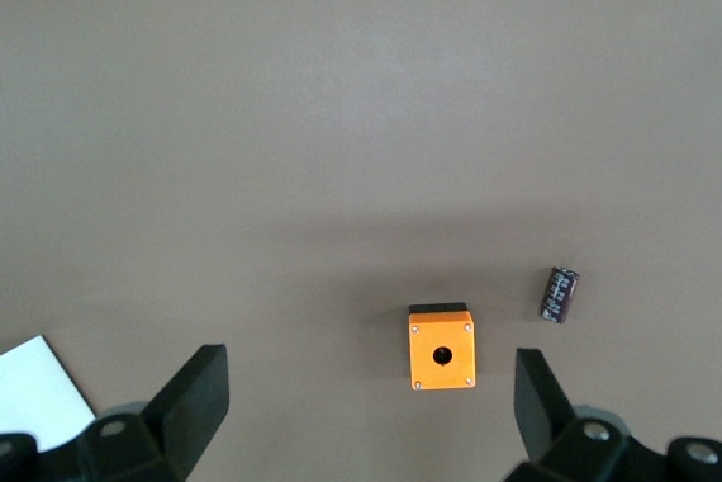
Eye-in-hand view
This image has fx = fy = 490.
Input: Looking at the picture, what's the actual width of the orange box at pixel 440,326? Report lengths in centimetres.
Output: Roughly 7.2 centimetres.
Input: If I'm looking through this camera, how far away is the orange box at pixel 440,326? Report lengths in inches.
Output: It's about 21.6 inches away.
